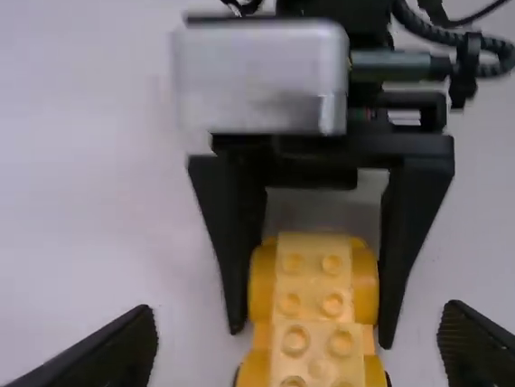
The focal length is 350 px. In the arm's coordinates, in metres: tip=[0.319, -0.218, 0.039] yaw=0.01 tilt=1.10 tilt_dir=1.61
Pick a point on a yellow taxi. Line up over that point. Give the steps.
Yellow taxi: pixel (316, 277)
Spot straight below the gripper: (306, 353)
Offset right in the image: about 0.005 m
Offset up in the image: about 0.028 m
Image right, in the arm's axes = (cos(yaw), sin(yaw)) = (cos(0.01), sin(0.01)) = (1.000, 0.010)
Image up, in the arm's axes = (-sin(yaw), cos(yaw)) = (-0.010, 1.000)
Move = offset right * image right + offset up * image up = 0.005 * (1.000, 0.010) + 0.028 * (-0.010, 1.000) = (0.005, 0.028) m
Target = tip + move = (0.319, -0.218) + (0.005, 0.028) = (0.324, -0.190) m
Length of the move = sqrt(0.005^2 + 0.028^2) = 0.028 m
Lined up before the move (within 0.02 m)? 0.028 >= 0.02, so no
